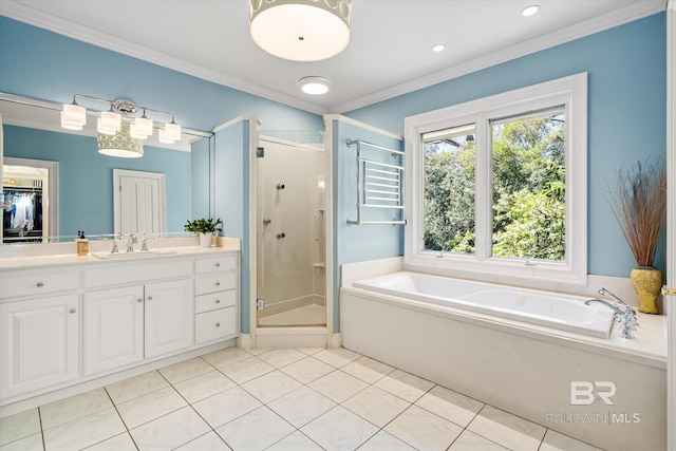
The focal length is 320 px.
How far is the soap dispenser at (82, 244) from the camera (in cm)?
239.3
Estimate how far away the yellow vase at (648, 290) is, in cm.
206.8
